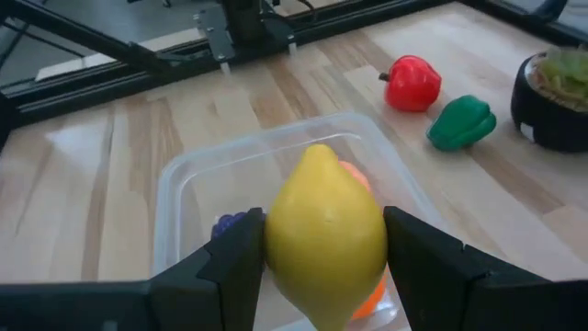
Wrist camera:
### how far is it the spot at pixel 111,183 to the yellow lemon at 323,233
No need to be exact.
The real-world distance between the spot at pixel 111,183 and the yellow lemon at 323,233 is approximately 31 centimeters.

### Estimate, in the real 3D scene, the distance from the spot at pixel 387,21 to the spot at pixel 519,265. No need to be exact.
Measured in 3D, the distance from the spot at pixel 387,21 to the spot at pixel 519,265 is 42 centimeters.

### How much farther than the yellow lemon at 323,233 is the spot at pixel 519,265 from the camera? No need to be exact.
With the yellow lemon at 323,233 set to zero depth, the spot at pixel 519,265 sits at 13 centimeters.

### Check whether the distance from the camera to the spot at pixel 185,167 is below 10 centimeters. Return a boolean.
false

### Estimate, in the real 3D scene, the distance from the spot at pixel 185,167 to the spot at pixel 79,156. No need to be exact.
The Euclidean distance from the spot at pixel 185,167 to the spot at pixel 79,156 measures 22 centimeters.

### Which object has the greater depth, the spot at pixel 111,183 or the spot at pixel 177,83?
In this photo, of the spot at pixel 111,183 and the spot at pixel 177,83, the more distant one is the spot at pixel 177,83.

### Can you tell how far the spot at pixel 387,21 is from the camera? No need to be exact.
The camera's distance to the spot at pixel 387,21 comes out to 49 centimeters.

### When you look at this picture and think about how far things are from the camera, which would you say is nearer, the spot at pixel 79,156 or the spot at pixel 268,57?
Looking at the spot at pixel 79,156 and the spot at pixel 268,57, the camera sits closer to the spot at pixel 79,156.

